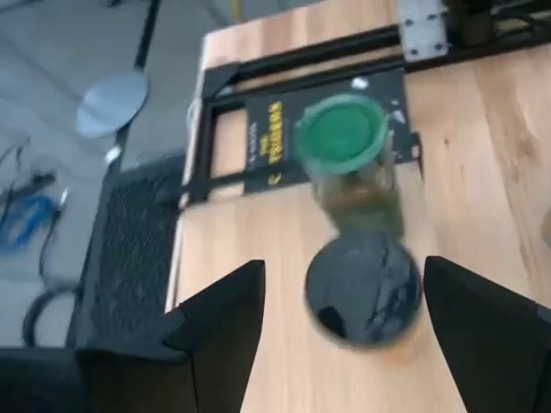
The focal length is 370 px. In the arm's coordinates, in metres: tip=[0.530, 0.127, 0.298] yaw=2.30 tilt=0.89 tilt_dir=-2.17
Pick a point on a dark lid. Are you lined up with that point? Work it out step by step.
Dark lid: at (363, 279)
Spot straight below the gripper: (401, 348)
Offset right in the image: about -0.002 m
Offset up in the image: about 0.010 m
Image right, in the arm's axes = (cos(yaw), sin(yaw)) = (cos(2.30), sin(2.30)) = (-0.666, 0.746)
Image up, in the arm's axes = (-sin(yaw), cos(yaw)) = (-0.746, -0.666)
Move = offset right * image right + offset up * image up = -0.002 * (-0.666, 0.746) + 0.010 * (-0.746, -0.666) = (-0.006, -0.008) m
Goal = tip + move = (0.530, 0.127) + (-0.006, -0.008) = (0.524, 0.119) m
Length of the move = sqrt((-0.006)^2 + (-0.008)^2) = 0.010 m
Lined up (within 0.02 m)? 0.010 < 0.02, so yes
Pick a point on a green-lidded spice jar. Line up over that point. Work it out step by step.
Green-lidded spice jar: at (342, 131)
Spot straight below the gripper: (401, 348)
Offset right in the image: about -0.007 m
Offset up in the image: about 0.080 m
Image right, in the arm's axes = (cos(yaw), sin(yaw)) = (cos(2.30), sin(2.30)) = (-0.666, 0.746)
Image up, in the arm's axes = (-sin(yaw), cos(yaw)) = (-0.746, -0.666)
Move = offset right * image right + offset up * image up = -0.007 * (-0.666, 0.746) + 0.080 * (-0.746, -0.666) = (-0.055, -0.059) m
Goal = tip + move = (0.530, 0.127) + (-0.055, -0.059) = (0.475, 0.068) m
Length of the move = sqrt((-0.055)^2 + (-0.059)^2) = 0.081 m
Already lined up (within 0.02 m)? 0.081 >= 0.02, so no
